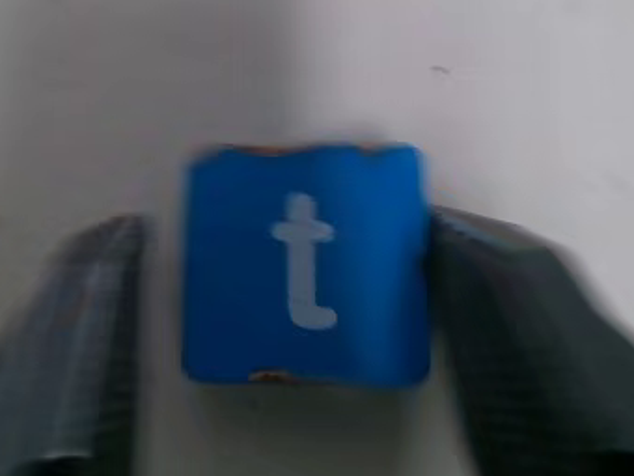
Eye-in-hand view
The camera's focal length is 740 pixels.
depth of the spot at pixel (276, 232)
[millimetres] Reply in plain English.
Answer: 97 millimetres from the camera.
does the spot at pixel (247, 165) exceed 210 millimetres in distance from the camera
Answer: no
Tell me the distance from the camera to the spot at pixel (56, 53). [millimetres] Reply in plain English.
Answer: Looks like 112 millimetres.
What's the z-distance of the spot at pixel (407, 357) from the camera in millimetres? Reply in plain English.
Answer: Somewhere near 97 millimetres.
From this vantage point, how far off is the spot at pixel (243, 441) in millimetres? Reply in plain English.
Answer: It's 99 millimetres away.
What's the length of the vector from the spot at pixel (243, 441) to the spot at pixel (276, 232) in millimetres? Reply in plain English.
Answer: approx 28 millimetres
